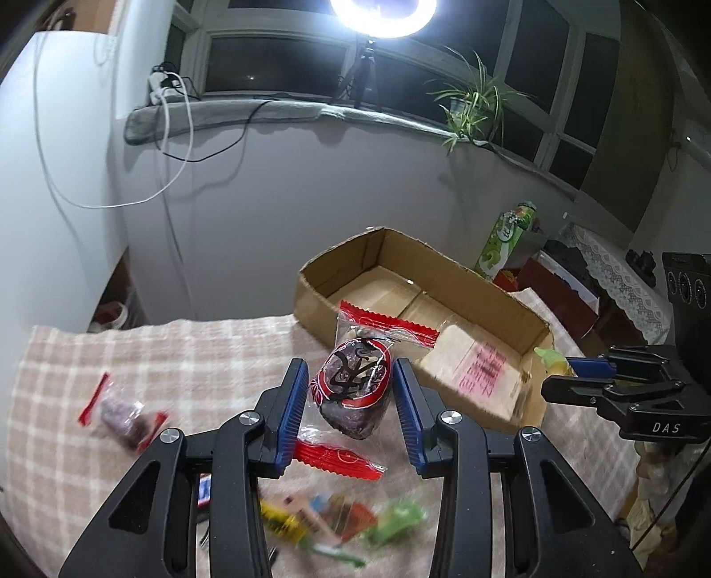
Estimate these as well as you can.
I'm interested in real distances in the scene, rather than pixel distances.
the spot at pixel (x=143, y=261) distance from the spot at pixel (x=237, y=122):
414 mm
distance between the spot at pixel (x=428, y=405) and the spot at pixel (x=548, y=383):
128 mm
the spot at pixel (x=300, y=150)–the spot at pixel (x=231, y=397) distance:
501 mm
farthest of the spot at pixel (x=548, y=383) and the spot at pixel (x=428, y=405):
the spot at pixel (x=548, y=383)
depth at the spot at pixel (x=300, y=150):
514 mm
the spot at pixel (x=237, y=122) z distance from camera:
429 mm
